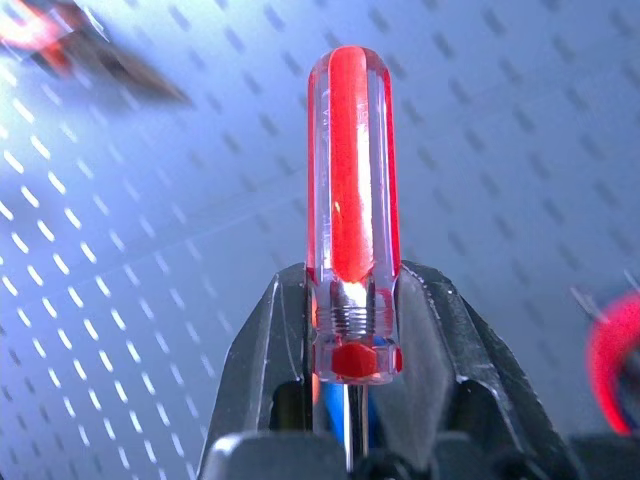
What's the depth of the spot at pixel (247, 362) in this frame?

approx. 0.068 meters

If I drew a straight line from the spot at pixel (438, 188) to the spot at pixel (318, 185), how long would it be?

approx. 0.112 meters

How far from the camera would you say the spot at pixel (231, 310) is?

approx. 0.237 meters

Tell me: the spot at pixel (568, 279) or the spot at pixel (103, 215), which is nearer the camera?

the spot at pixel (568, 279)

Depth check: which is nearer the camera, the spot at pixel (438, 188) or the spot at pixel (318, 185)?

the spot at pixel (318, 185)

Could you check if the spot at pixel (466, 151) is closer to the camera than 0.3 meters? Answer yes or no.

yes

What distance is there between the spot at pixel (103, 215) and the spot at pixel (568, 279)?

approx. 0.267 meters

